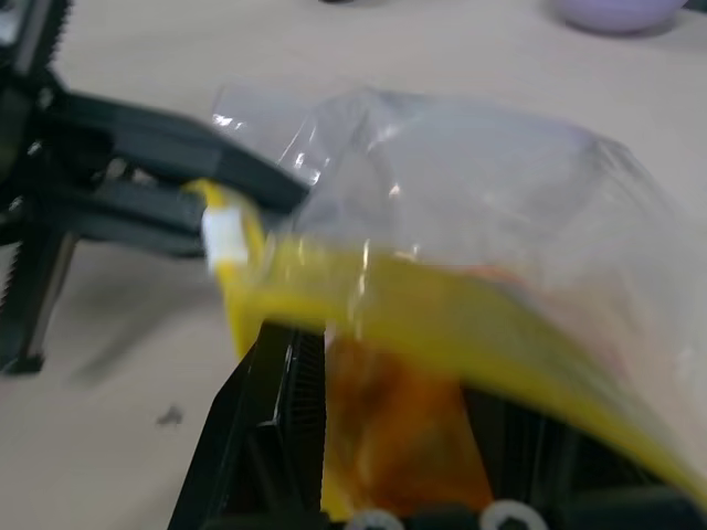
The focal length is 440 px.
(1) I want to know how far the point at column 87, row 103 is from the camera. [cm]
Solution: 11.0 cm
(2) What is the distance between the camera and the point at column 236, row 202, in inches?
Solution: 4.1 in
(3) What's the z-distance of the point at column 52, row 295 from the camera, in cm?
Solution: 11.4 cm
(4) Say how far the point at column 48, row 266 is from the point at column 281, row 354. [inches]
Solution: 3.1 in
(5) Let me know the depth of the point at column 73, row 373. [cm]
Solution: 14.5 cm
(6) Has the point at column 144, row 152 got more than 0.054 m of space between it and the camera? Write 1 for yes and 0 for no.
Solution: 1
